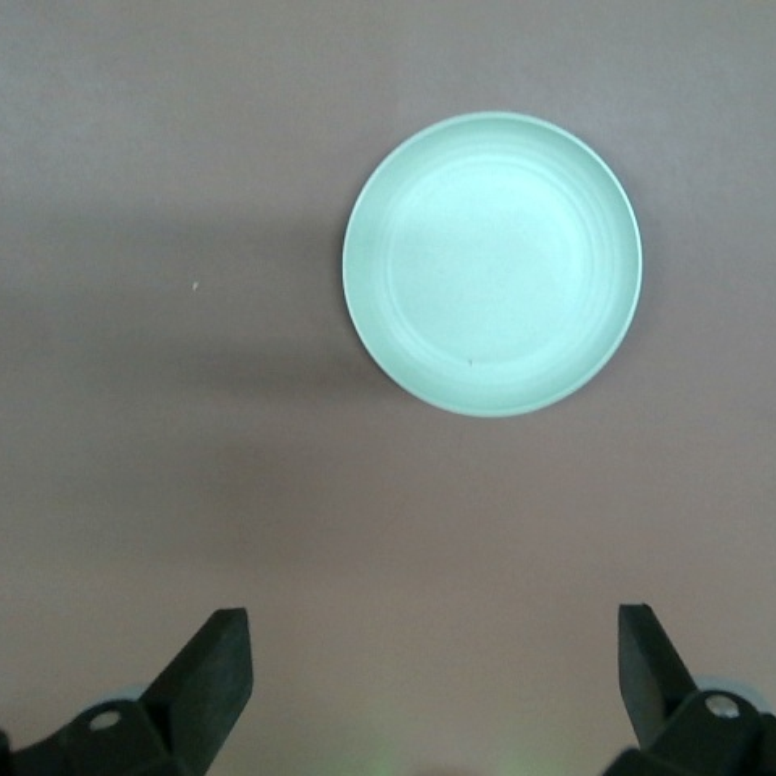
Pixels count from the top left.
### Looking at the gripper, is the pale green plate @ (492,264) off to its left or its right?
Right, I think.

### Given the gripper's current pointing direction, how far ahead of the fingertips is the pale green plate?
Estimated 33.7 centimetres.

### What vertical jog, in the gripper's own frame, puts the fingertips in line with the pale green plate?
11.9 centimetres up in the tool frame.

